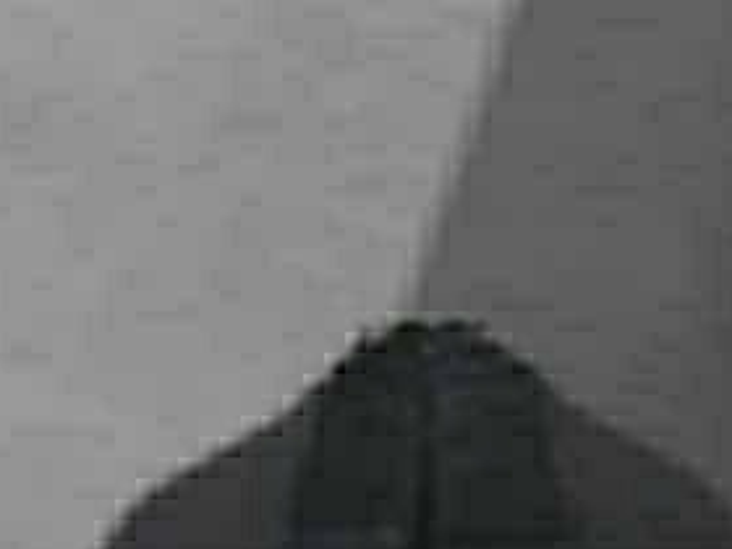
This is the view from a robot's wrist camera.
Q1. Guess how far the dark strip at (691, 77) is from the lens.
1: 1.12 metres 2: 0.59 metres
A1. 1

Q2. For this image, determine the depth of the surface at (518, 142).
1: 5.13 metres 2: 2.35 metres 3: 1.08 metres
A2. 3

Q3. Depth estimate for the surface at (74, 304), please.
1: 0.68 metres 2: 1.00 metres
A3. 2

